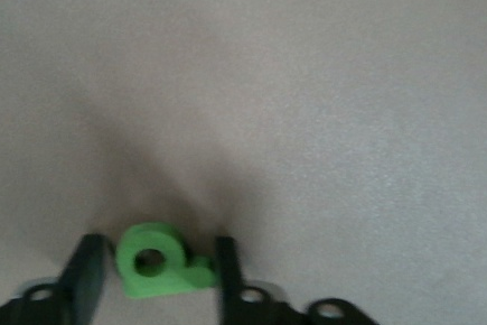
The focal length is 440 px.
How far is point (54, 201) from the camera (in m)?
0.152
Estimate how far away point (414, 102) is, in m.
0.143
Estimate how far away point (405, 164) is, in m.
0.146
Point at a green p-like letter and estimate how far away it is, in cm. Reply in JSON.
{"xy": [155, 268], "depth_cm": 14.8}
